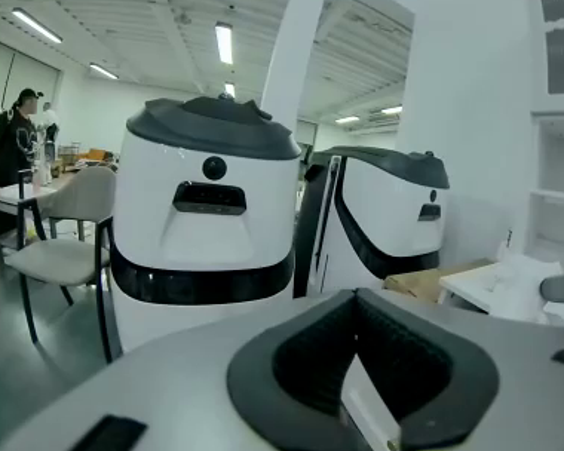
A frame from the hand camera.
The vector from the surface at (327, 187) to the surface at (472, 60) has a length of 42 in.
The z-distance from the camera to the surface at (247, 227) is 23 in.
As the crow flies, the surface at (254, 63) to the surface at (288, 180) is 143 in.
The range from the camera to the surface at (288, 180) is 24 in.
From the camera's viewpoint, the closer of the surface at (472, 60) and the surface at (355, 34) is the surface at (472, 60).
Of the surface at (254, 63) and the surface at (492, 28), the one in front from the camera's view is the surface at (492, 28).
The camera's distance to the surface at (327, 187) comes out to 37 in.
